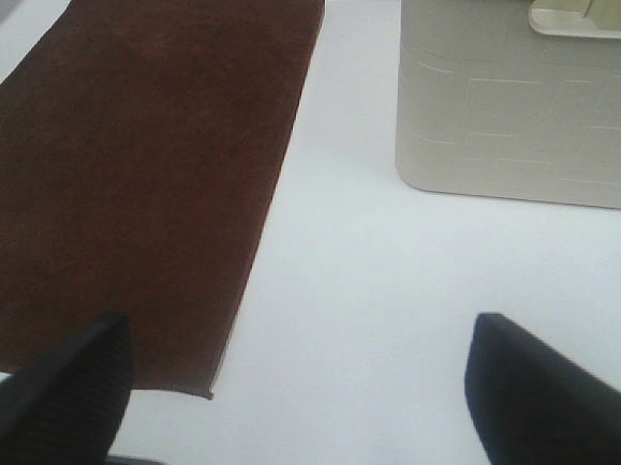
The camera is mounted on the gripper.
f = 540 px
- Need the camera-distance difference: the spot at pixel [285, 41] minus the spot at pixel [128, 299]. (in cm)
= 21.4
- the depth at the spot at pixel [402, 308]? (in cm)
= 41.8
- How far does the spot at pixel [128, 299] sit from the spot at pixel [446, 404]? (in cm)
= 24.9
